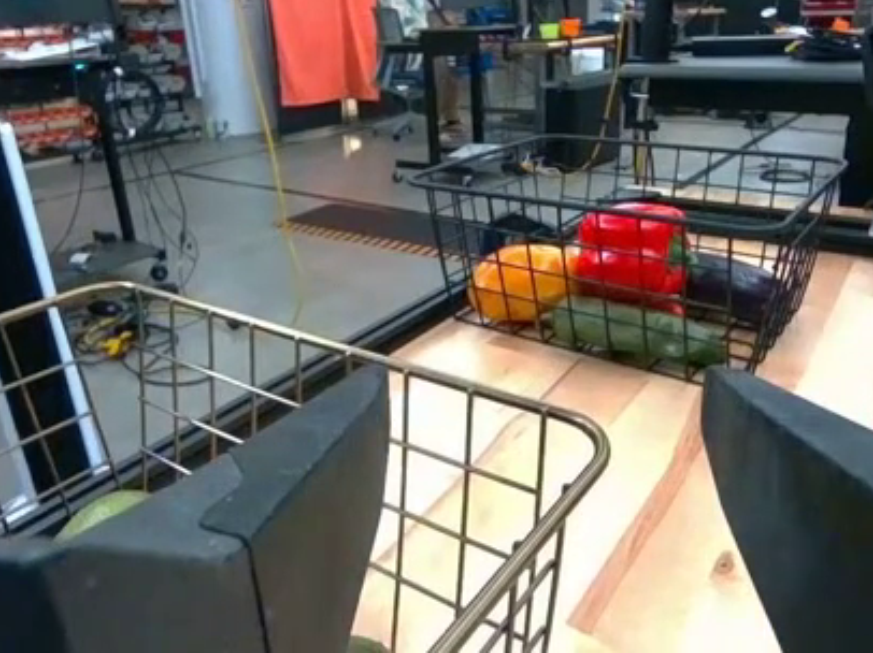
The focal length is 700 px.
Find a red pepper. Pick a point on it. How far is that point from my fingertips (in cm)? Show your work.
Where the fingertips would meet: at (550, 394), depth ≈ 11.0 cm
Red pepper: at (631, 265), depth ≈ 52.6 cm
Ahead = object depth − fingertip depth = 52.6 − 11.0 = 41.6 cm
Right of the fingertips ≈ 10.0 cm
Down from the fingertips ≈ -2.5 cm
Distance = √(ahead² + right² + down²) = √(41.6² + 10.0² + (-2.5)²) = 42.9 cm
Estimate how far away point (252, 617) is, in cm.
6.0
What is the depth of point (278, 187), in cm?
452.0
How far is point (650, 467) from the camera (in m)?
0.391
